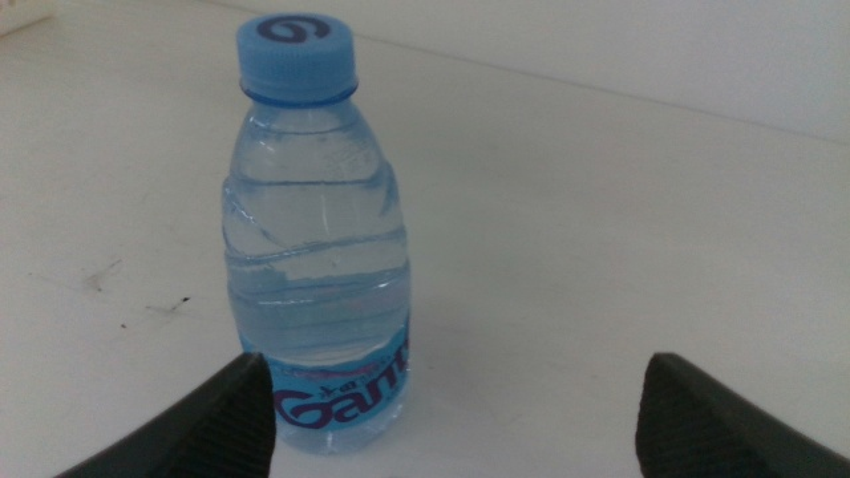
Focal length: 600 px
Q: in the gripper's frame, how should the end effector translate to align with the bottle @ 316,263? Left: 3.9 cm and up: 0.1 cm
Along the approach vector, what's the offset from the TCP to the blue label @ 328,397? 8.3 cm
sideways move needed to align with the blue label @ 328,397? Left: 4.0 cm
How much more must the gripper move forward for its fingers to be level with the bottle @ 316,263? 7.0 cm
